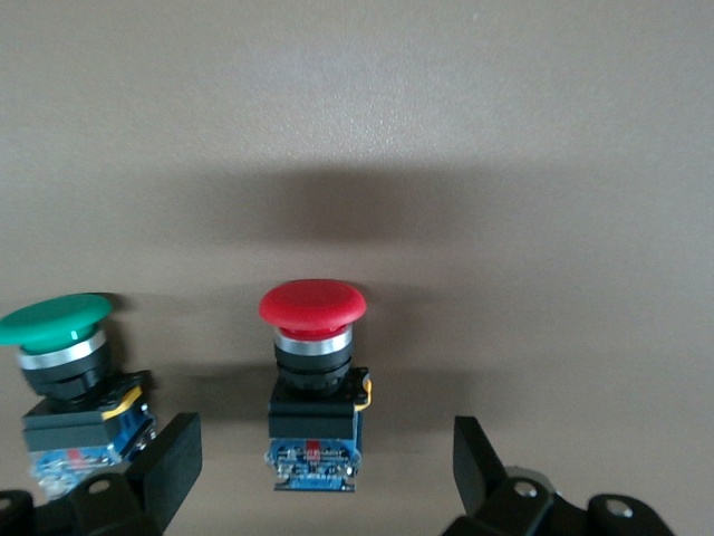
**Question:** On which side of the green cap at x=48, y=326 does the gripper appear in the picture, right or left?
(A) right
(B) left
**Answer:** A

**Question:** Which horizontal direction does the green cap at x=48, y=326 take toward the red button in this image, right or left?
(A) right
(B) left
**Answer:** A

